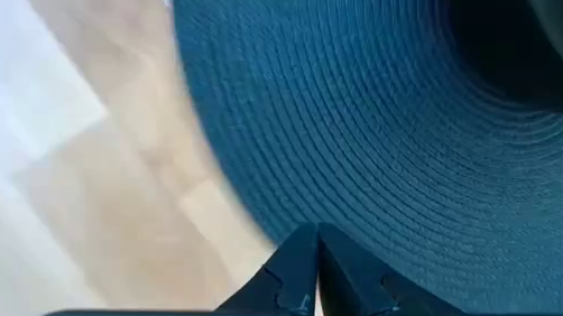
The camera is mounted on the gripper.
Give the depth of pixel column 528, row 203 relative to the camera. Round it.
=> I'd say 8 inches.
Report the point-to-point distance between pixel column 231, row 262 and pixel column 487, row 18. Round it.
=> It's about 7 inches.
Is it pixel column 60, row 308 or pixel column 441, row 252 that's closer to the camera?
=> That's pixel column 60, row 308.
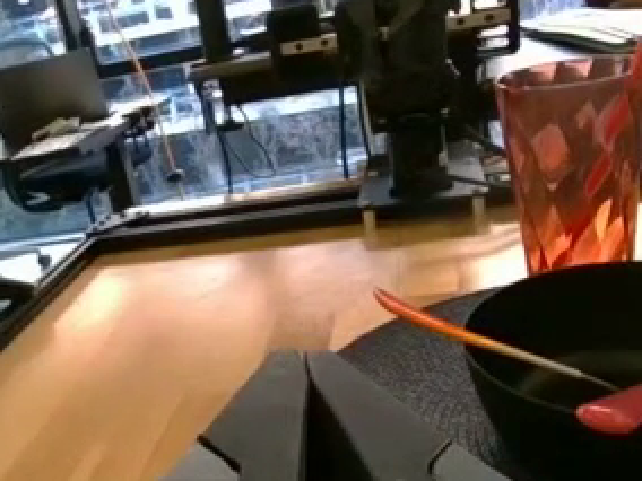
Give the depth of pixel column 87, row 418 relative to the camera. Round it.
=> I'd say 19 inches.
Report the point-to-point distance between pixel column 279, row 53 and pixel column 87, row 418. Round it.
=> It's about 29 inches.
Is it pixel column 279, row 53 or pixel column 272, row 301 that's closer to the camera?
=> That's pixel column 272, row 301.
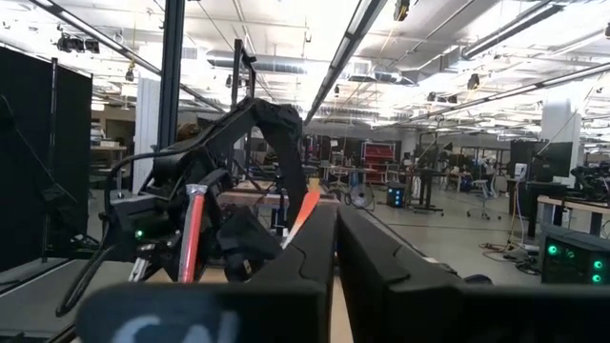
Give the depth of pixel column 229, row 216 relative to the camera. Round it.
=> I'd say 16 inches.
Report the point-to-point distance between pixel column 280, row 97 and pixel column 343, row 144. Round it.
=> It's about 50 inches.
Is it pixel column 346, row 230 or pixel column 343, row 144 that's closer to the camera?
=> That's pixel column 346, row 230.
